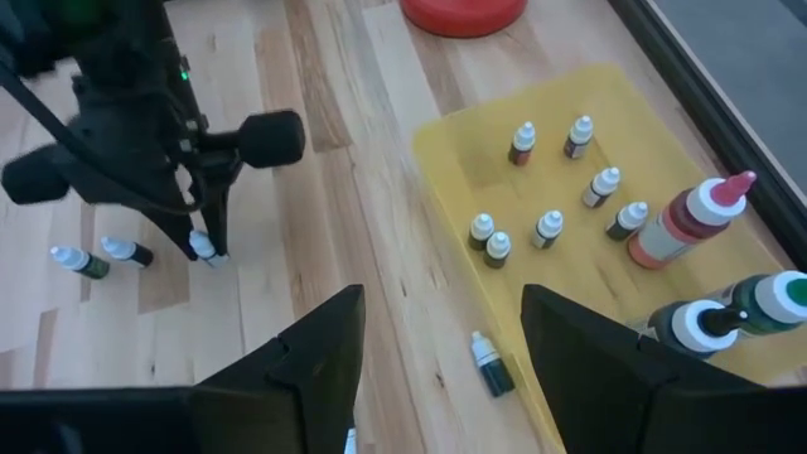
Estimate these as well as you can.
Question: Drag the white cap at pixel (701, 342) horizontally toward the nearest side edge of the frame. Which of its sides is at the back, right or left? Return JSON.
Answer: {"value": "left"}

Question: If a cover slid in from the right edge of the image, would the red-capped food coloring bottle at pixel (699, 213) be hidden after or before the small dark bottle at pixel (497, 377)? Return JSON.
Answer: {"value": "before"}

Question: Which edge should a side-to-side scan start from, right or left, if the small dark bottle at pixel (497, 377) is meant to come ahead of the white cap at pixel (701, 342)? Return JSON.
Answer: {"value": "left"}

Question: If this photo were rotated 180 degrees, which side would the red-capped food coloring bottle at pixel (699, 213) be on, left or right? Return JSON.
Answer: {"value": "left"}

